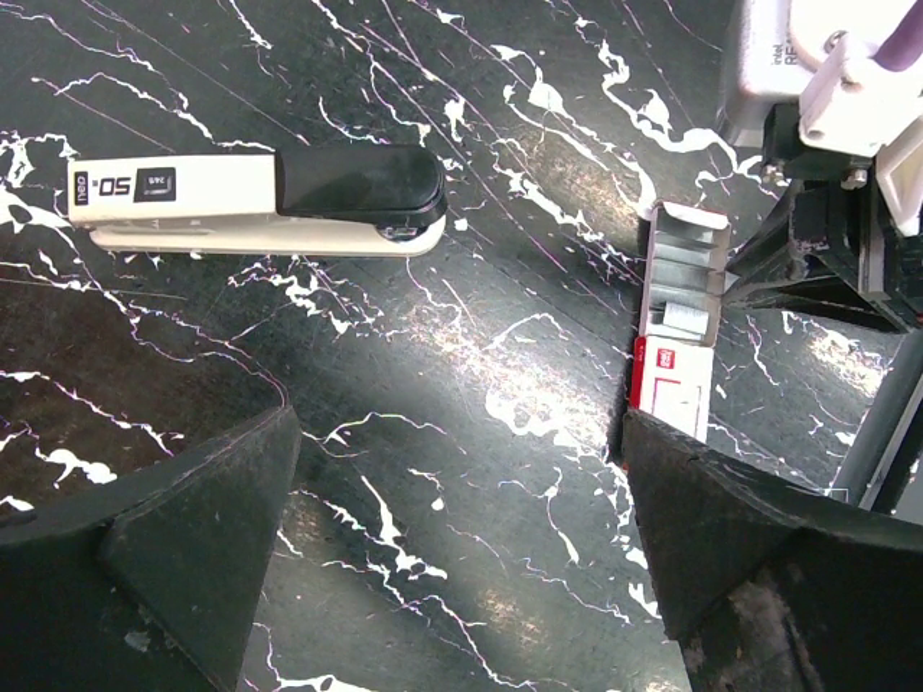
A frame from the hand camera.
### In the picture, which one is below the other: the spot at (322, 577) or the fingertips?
the spot at (322, 577)

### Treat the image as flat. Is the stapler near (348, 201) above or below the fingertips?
above

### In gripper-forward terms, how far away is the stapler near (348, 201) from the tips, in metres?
0.096 metres

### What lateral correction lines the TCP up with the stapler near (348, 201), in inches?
left 1.6 inches

